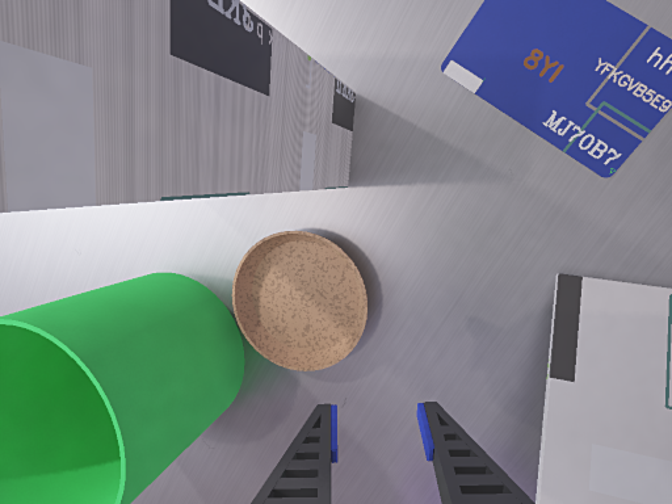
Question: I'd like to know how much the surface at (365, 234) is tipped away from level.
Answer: 0 degrees

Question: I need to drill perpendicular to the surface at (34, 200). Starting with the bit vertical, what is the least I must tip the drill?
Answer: 90 degrees

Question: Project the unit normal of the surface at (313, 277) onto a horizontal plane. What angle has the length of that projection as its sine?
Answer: 0 degrees

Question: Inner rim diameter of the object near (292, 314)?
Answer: 0.069 meters

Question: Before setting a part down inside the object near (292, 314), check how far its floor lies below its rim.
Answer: 0.010 meters

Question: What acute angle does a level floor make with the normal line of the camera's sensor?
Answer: 71 degrees

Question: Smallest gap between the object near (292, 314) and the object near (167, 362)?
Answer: 0.010 meters

